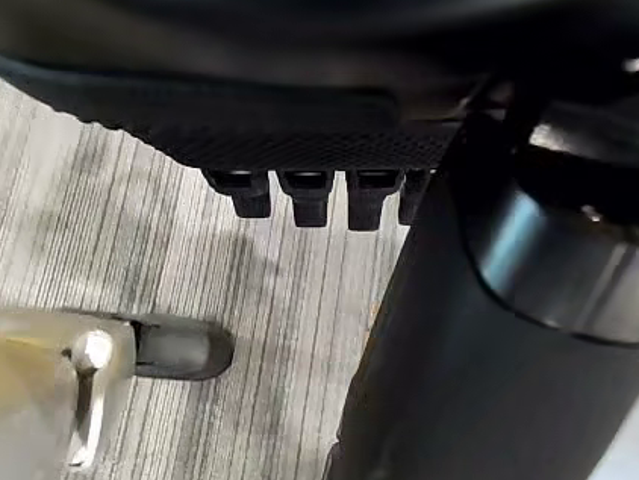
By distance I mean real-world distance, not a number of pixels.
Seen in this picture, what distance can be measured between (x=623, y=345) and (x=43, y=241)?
22.14 inches

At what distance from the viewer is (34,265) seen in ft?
1.655

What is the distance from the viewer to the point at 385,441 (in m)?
0.074

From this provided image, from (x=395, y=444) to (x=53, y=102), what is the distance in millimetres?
71

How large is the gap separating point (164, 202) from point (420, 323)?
0.521m

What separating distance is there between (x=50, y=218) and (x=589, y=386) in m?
0.562

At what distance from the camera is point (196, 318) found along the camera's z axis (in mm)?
533

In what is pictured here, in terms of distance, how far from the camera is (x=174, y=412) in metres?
0.511

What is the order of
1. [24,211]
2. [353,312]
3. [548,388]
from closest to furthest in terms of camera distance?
[548,388] < [24,211] < [353,312]

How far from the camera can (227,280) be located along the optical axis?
1.813 feet

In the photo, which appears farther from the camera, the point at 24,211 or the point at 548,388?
the point at 24,211

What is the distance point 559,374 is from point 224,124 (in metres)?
0.059

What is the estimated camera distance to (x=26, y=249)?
0.506 meters

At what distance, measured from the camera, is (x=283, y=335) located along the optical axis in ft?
1.846

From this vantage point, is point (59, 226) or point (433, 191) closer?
point (433, 191)

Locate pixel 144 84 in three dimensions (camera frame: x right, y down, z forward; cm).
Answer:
(-2.2, -2.0, 6.1)

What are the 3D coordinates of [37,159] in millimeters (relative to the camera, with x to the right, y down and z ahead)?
(-307, -86, 527)

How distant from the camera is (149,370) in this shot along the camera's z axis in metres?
0.497

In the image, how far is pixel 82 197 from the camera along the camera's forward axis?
1.731 feet

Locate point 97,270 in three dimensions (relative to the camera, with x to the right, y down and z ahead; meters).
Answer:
(-0.241, 0.034, 0.516)

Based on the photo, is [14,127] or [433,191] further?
[14,127]

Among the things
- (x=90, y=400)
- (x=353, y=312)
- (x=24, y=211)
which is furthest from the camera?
(x=353, y=312)

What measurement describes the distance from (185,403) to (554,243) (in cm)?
52.8
